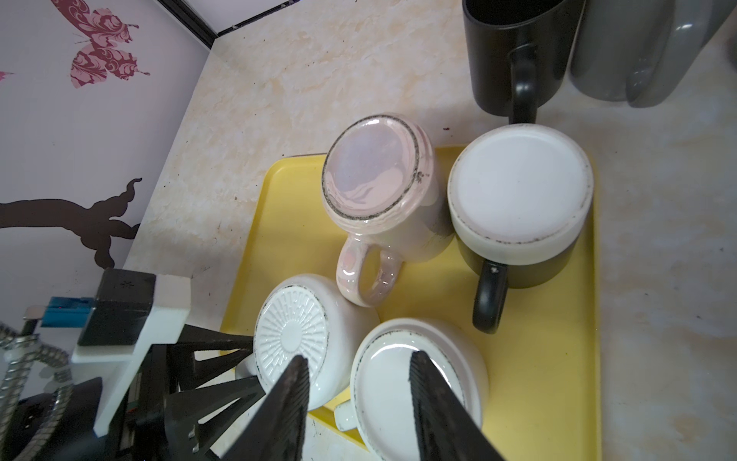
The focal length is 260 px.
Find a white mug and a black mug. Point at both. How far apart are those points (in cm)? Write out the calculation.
White mug: at (385, 200), depth ~ 15.9 cm
Black mug: at (520, 34), depth ~ 18.1 cm
Offset in the image plane ~ 14.8 cm
Depth offset = 18.1 - 15.9 = 2.2 cm
Distance = sqrt(offset in the image plane**2 + depth offset**2) = sqrt(14.8**2 + 2.2**2) = 15.0 cm
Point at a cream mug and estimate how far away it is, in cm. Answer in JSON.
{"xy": [311, 324], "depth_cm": 19.3}
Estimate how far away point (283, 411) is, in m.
0.067
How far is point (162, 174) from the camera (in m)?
0.593
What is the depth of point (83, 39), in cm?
52.5
